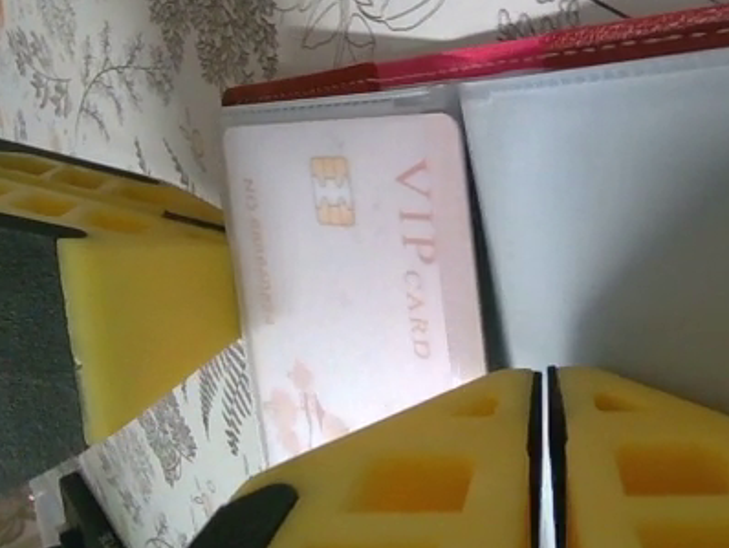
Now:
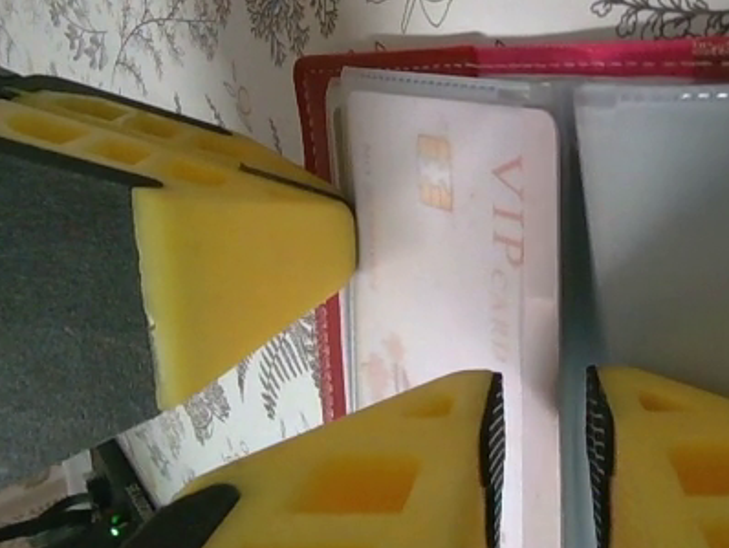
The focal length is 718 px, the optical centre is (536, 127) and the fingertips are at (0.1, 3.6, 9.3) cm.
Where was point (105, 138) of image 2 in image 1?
[30, 193]
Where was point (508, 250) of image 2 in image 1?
[419, 250]
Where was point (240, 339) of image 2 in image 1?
[166, 375]
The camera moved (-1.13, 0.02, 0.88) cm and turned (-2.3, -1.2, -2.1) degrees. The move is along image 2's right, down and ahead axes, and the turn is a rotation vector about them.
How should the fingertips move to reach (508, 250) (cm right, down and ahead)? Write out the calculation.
Same point in image 1: (419, 250)
Lens distortion: small
Corrected for the turn = (419, 250) rotated by (2.3, 1.2, 2.1) degrees = (431, 216)
Disparity in x = 431 − 508 = -77 px
Pixels from centre = 431 − 536 = -105 px
Depth = (focal length × move right − pixels from centre × move ahead) ÷ disparity = (718 × (-1.13) − (-105) × 0.88) ÷ (-77) = (-811.34 − (-92.4)) ÷ (-77) = -718.94 ÷ (-77) = 9.3 cm
Right of the camera = (x − centre x) × depth ÷ focal length = (508 − 536) × 9.3 ÷ 718 = -0.4 cm
Down from the camera = (y − centre y) × depth ÷ focal length = (250 − 127) × 9.3 ÷ 718 = 1.6 cm
Offset = (right, down, depth) − fingertips = (-0.4, 1.6, 9.3) − (0.1, 3.6, 9.3) = (-0.5, -2.0, 0.0) cm
Would the fingertips close on that exact spot? maybe
